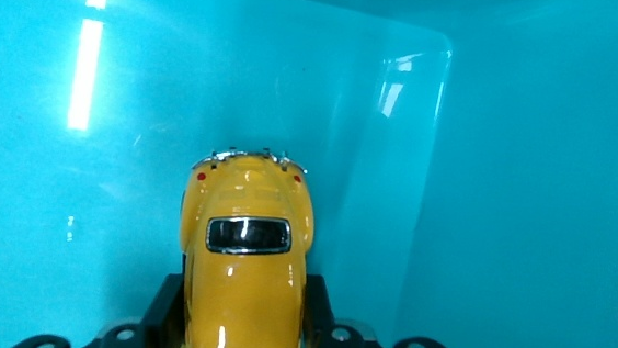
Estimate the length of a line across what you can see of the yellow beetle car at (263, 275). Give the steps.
Real size ≈ 3.9 cm
Endpoints: (185, 274), (306, 276)
Size in pixels = √((306 − 185)² + (276 − 274)²) = 121 px
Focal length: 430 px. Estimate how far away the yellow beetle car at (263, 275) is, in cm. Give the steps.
Distance = focal length × real size / size in pixels = 430 × 3.9 / 121 = 13.9 cm
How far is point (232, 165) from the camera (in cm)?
14.7
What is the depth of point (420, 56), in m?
0.190
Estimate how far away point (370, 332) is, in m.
0.129
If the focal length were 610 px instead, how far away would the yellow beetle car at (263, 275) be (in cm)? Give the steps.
Distance = focal length × real size / size in pixels = 610 × 3.9 / 121 = 19.7 cm
